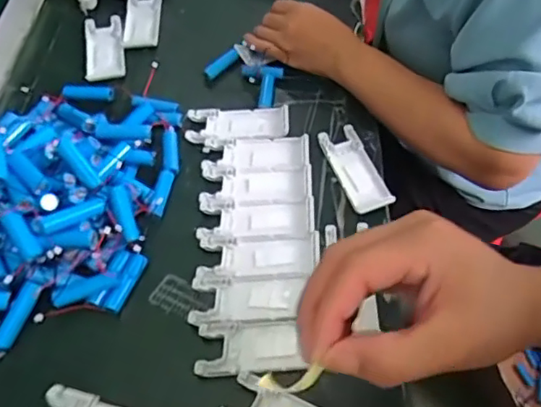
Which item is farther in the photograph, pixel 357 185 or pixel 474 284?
pixel 357 185

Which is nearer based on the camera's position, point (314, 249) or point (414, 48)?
point (314, 249)

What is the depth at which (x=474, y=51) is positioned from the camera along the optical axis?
19.09 inches

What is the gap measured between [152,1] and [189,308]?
17.07 inches

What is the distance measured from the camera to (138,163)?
0.582 meters

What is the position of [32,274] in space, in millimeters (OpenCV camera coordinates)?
(-186, 53, 513)

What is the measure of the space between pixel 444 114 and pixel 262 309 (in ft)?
0.813

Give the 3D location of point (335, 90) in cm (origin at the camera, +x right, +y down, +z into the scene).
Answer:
(7.5, -13.1, 64.3)

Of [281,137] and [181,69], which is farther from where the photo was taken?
[181,69]

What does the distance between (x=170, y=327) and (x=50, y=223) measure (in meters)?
0.129

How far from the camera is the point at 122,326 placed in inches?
20.20

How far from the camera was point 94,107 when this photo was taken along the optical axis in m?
0.648

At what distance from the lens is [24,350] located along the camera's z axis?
510mm

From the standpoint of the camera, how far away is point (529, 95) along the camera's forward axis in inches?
18.00

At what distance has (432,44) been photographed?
568mm

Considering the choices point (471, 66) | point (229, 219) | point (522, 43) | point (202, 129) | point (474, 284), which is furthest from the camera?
point (202, 129)

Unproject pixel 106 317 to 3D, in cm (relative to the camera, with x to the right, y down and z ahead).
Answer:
(-12.9, 9.0, 51.6)

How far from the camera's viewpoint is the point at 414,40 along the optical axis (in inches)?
23.10

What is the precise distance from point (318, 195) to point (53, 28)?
42.5 cm

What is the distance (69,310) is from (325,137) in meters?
0.276

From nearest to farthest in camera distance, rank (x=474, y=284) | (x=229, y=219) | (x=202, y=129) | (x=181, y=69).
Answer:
(x=474, y=284), (x=229, y=219), (x=202, y=129), (x=181, y=69)

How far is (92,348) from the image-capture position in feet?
1.671

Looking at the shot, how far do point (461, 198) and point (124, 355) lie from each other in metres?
0.465
